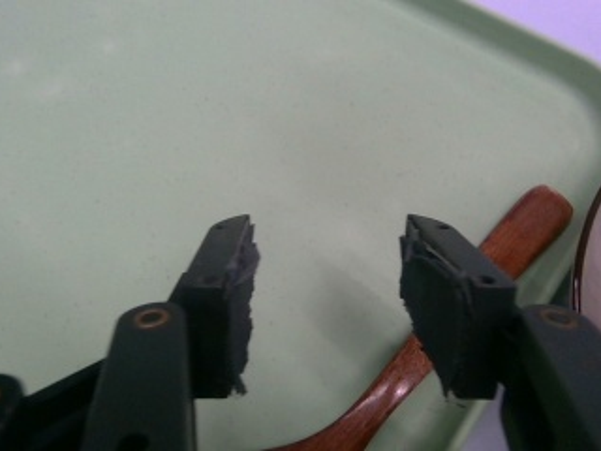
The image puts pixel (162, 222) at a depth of 14.8 cm.
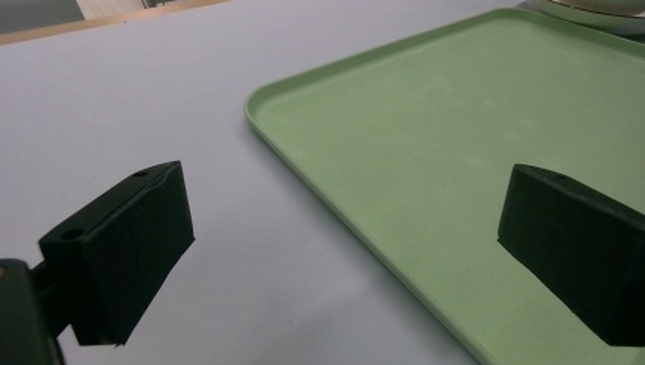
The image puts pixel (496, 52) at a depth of 33.1 cm.
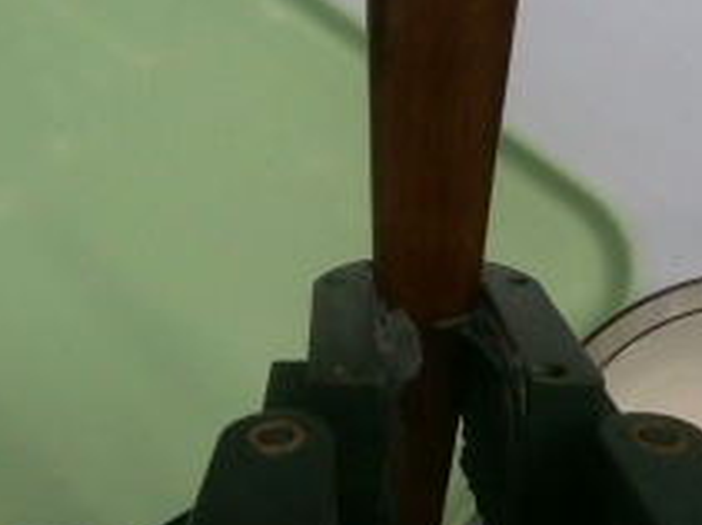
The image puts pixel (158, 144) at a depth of 28.0 cm.
